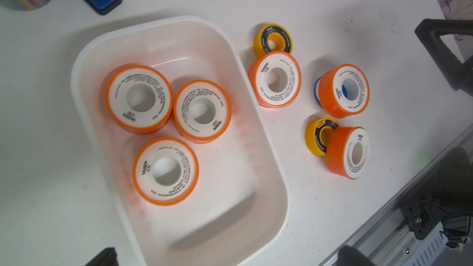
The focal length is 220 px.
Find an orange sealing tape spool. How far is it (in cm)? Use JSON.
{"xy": [139, 94], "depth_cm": 25.1}
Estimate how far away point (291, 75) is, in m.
0.30
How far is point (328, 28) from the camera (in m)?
0.37
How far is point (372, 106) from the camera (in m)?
0.38
